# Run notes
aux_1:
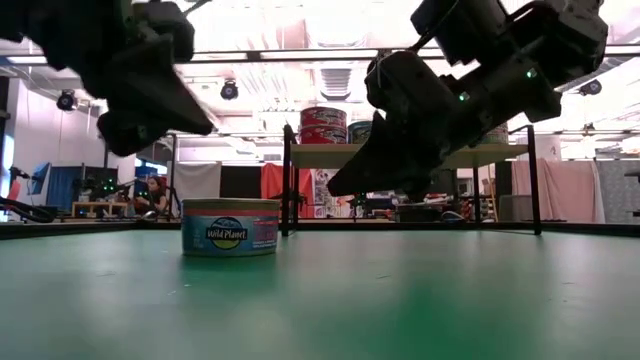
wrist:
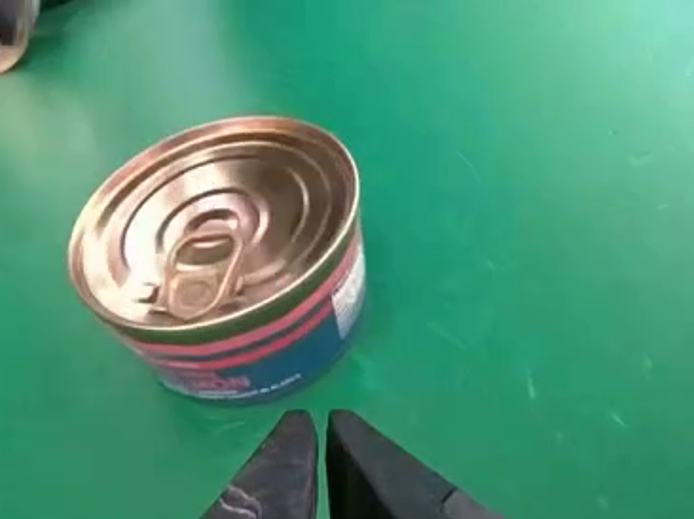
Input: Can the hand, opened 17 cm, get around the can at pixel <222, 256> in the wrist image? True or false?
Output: true
